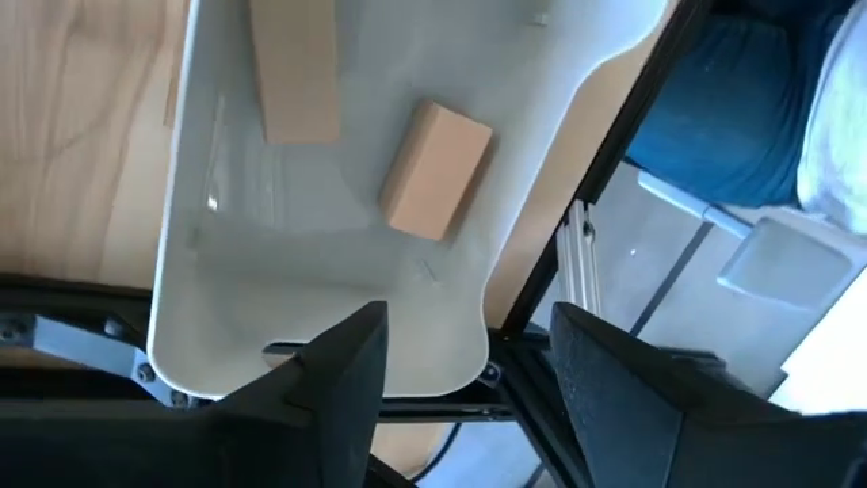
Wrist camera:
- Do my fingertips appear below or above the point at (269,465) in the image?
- above
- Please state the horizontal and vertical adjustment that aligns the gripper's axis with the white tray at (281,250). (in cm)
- 9.1 cm to the left, 2.3 cm down
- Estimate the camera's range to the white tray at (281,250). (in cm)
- about 22.8 cm
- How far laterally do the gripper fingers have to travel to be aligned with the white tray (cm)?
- 9.1 cm to the left
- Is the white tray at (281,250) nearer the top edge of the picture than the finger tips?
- yes
